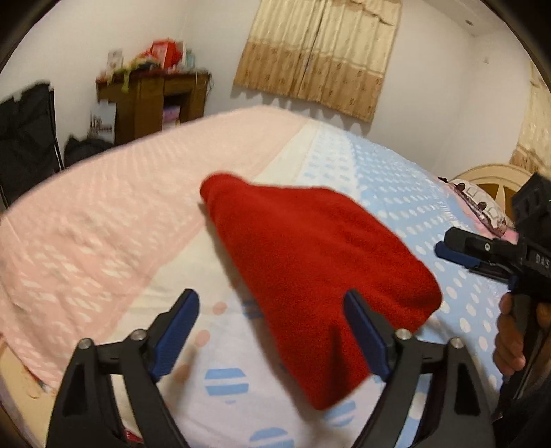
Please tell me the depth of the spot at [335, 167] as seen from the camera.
About 526 mm.
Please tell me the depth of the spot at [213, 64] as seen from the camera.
About 1731 mm.
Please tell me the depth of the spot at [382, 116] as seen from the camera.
About 1726 mm.
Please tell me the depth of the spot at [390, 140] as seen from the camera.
About 1844 mm.
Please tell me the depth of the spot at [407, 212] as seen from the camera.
About 434 mm.
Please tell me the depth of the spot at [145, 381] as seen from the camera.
About 45 mm.
